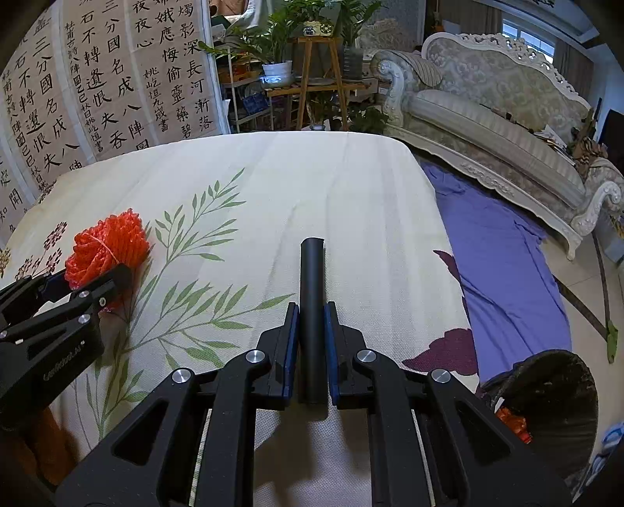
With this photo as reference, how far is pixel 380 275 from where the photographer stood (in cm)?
14.0

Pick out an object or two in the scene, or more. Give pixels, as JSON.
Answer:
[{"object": "dark bin", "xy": [554, 406]}]

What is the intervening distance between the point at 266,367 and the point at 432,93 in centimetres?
163.1

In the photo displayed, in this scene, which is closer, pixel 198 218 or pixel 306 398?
pixel 306 398

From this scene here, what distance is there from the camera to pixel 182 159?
25.3cm

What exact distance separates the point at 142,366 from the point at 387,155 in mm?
280

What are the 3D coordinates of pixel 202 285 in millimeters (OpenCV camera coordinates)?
(-70, 21, 140)

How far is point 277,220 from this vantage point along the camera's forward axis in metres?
0.174

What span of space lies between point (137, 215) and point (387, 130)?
1.648 metres

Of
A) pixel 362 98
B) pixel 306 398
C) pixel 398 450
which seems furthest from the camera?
pixel 362 98

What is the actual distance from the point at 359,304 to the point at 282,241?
0.066 metres

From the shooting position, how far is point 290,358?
8.2 centimetres

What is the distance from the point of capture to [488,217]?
1059 mm

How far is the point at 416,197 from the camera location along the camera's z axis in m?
0.188

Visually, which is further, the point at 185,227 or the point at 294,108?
the point at 294,108

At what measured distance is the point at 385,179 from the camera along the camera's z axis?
8.01 inches

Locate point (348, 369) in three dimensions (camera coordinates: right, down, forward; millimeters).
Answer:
(12, 40, 75)

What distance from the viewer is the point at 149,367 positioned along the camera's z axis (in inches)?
4.06
